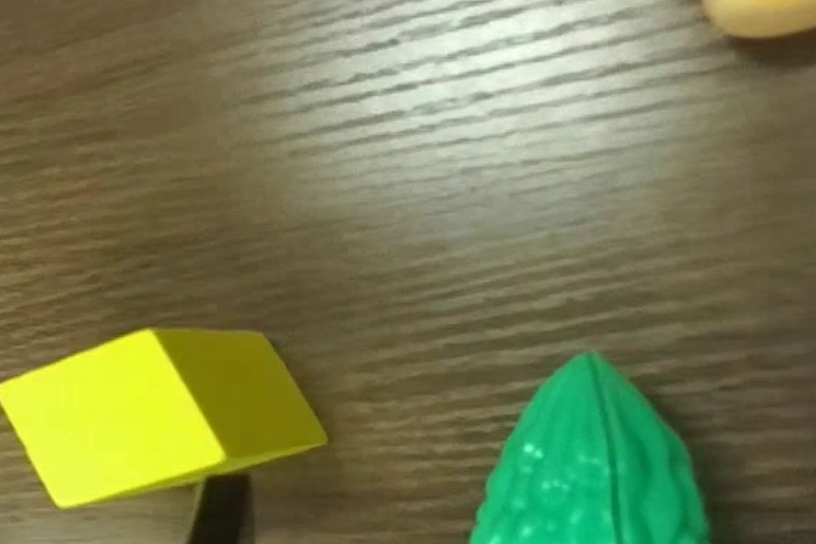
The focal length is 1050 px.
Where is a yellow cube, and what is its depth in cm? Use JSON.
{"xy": [173, 406], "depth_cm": 18.7}
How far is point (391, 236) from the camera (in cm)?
21.6
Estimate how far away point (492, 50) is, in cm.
20.6
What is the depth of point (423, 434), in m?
0.214
